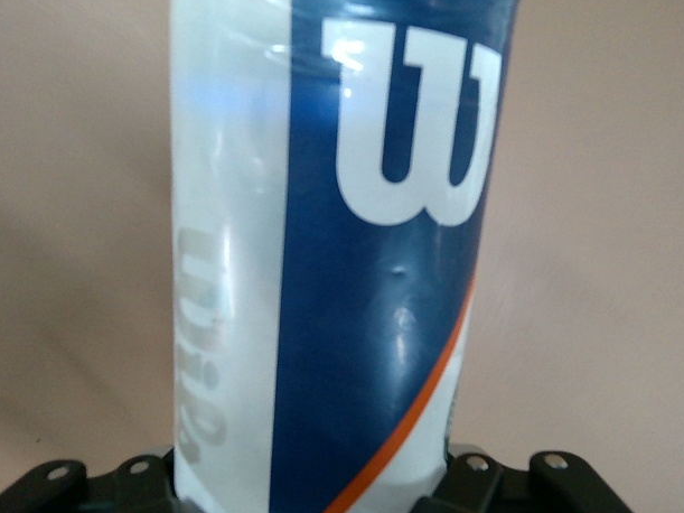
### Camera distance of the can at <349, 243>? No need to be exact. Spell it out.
Ten centimetres

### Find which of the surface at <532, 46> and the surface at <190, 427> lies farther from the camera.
The surface at <532, 46>

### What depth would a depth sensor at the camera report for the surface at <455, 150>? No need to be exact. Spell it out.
Ten centimetres

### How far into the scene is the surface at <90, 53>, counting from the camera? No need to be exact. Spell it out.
Twenty-six centimetres

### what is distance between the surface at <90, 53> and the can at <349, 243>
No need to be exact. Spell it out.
Twenty-five centimetres

